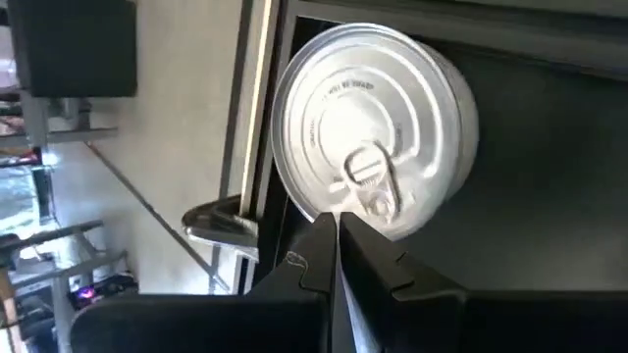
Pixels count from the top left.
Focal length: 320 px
In terms of distance to the camera, which is greater: the point at (449, 26) or the point at (241, 63)?

The point at (241, 63)

How far away from the viewer does the point at (103, 141) sit? Use metres.

2.71 metres

Pick the farther one: the point at (106, 295) or the point at (30, 210).

The point at (30, 210)

Is the point at (549, 50) or the point at (32, 47) the nearer one?

The point at (549, 50)

